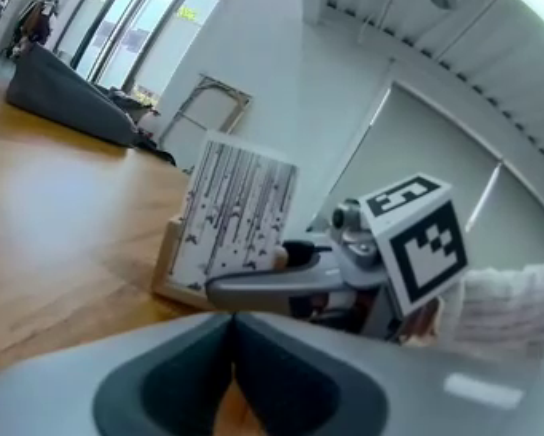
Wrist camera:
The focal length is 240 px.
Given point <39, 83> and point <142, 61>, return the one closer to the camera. Point <39, 83> is closer to the camera.
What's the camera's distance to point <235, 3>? Estimated at 2.24 m.
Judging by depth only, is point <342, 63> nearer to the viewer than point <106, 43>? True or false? True
